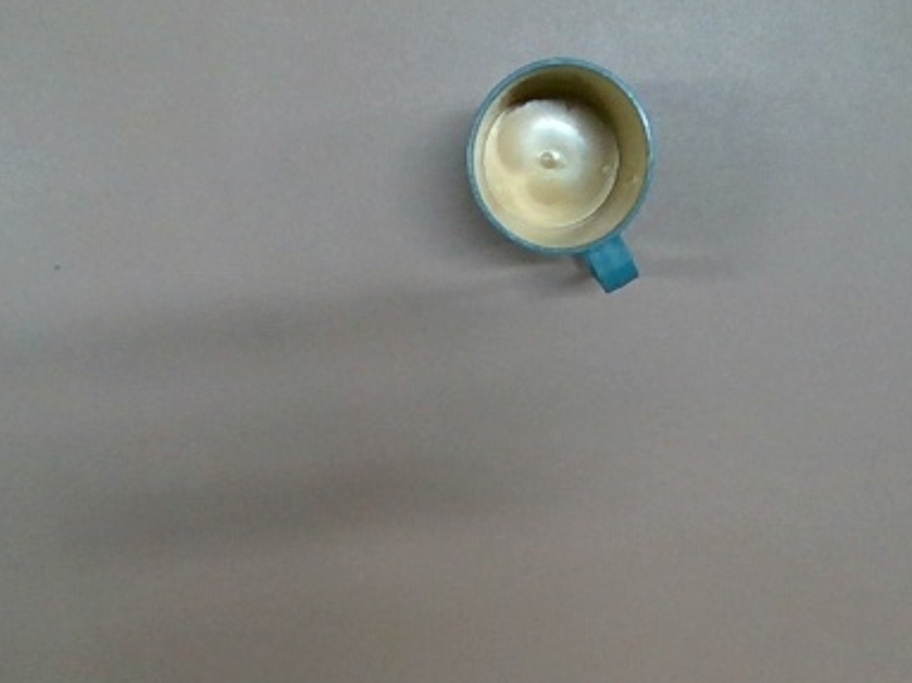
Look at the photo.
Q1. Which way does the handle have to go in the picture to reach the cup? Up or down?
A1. up

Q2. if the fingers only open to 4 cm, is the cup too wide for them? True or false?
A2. true

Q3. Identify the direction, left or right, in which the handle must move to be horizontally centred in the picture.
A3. left

